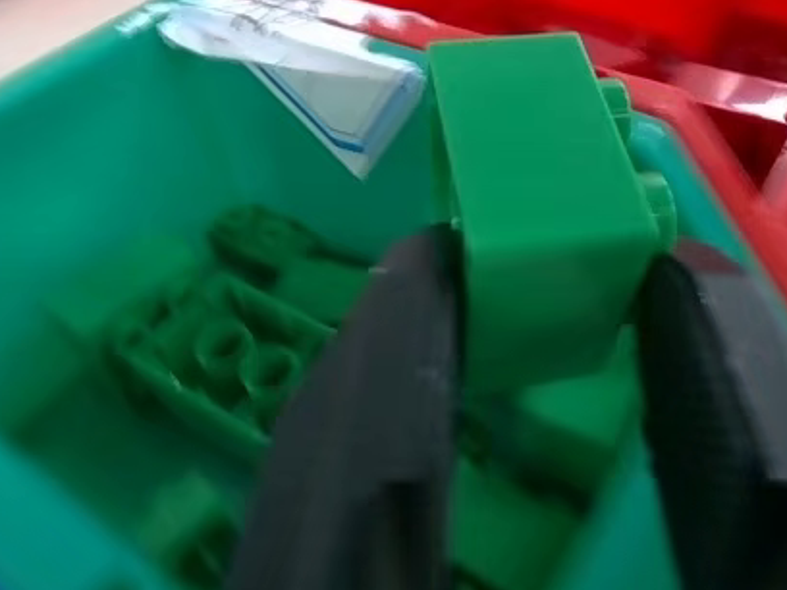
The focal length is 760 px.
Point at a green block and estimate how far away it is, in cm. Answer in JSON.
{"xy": [541, 189], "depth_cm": 8.5}
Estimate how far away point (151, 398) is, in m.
0.184
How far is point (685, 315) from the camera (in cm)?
7.7
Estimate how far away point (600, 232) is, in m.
0.082
